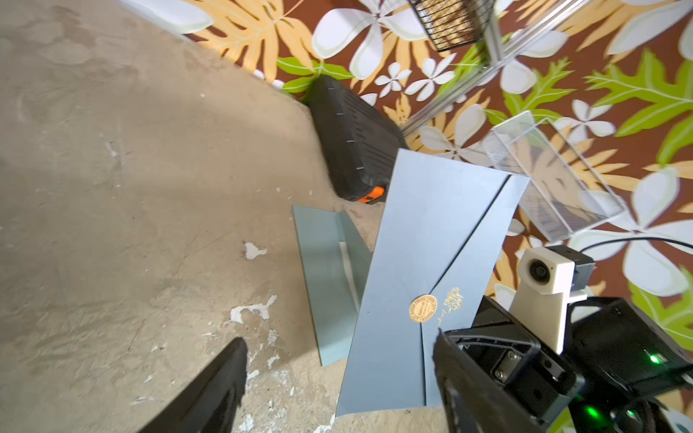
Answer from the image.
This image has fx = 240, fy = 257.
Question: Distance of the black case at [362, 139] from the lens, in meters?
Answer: Estimated at 0.520 m.

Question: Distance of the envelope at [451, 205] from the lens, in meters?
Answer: Estimated at 0.174 m.

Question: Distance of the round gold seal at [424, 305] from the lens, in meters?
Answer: Estimated at 0.197 m.

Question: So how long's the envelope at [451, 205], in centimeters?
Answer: Maybe 21.5 cm.

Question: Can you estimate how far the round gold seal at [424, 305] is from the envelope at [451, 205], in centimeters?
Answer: ~8.0 cm

